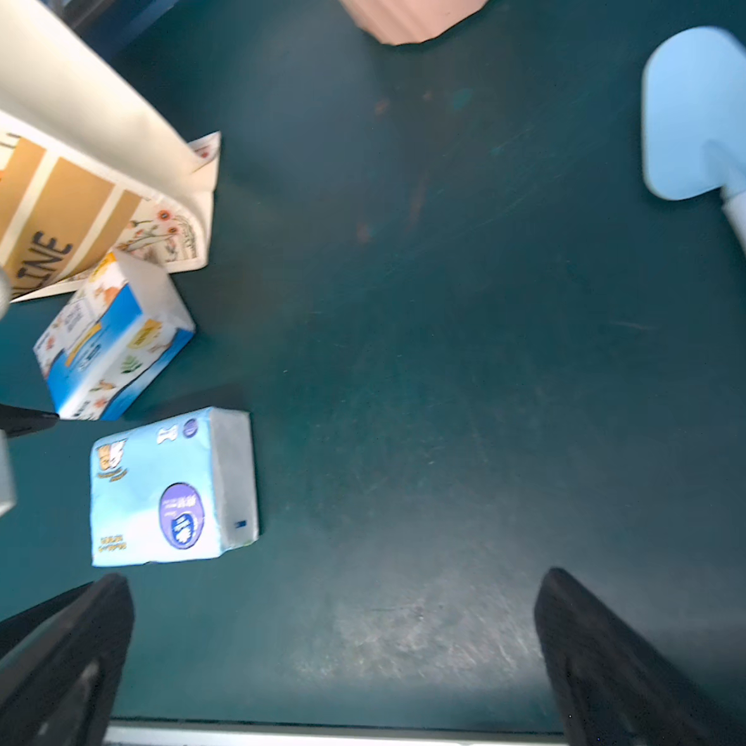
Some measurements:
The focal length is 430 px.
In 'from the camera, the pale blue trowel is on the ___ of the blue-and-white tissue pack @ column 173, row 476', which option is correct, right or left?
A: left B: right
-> B
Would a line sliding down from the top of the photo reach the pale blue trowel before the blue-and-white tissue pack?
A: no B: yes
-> B
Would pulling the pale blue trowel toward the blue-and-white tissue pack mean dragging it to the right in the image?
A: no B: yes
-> A
